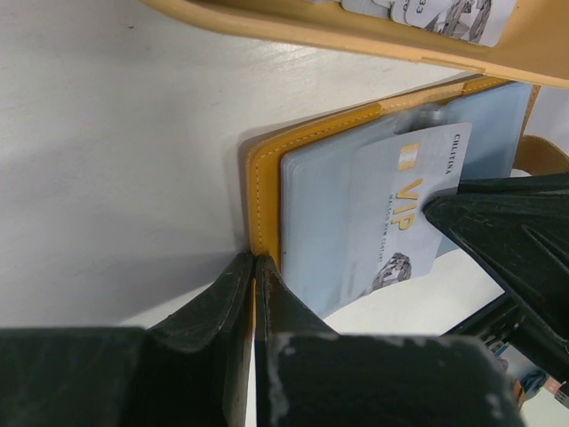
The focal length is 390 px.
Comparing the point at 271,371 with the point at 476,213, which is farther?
the point at 476,213

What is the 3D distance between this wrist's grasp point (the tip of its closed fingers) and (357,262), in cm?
4.9

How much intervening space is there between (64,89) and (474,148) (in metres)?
0.16

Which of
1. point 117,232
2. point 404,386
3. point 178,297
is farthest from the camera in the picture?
point 178,297

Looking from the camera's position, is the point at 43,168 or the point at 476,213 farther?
the point at 476,213

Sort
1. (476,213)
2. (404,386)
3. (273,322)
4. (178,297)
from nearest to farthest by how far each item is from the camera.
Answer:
(404,386)
(273,322)
(178,297)
(476,213)

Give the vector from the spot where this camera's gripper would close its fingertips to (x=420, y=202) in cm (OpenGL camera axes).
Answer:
(7.0, 2.3, -2.2)

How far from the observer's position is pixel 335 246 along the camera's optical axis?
157 mm

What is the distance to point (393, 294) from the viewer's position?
23.5 centimetres

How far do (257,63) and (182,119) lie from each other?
27mm

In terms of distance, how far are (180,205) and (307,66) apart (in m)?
0.06

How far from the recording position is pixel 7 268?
100 millimetres

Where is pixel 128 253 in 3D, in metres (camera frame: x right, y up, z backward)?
(-0.049, -0.013, -0.119)

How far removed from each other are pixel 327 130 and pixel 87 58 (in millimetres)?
76

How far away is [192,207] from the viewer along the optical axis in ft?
0.40

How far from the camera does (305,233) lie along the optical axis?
5.68 inches

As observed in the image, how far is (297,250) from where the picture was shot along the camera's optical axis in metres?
0.15

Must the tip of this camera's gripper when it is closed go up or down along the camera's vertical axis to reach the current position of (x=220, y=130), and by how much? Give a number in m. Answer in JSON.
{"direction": "up", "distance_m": 0.043}

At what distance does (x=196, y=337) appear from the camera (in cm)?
7.1

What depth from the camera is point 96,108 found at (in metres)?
0.09

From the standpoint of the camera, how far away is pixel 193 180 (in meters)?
0.12

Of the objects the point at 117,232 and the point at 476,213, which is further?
the point at 476,213

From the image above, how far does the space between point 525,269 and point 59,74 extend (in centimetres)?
18.1

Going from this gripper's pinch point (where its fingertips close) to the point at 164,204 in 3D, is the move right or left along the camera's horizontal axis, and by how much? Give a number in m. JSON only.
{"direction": "left", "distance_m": 0.026}

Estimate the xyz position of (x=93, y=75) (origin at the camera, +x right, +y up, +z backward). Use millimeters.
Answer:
(-45, 32, -88)

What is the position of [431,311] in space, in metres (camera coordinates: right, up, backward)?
(0.107, -0.072, -0.284)

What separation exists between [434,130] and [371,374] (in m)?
0.14
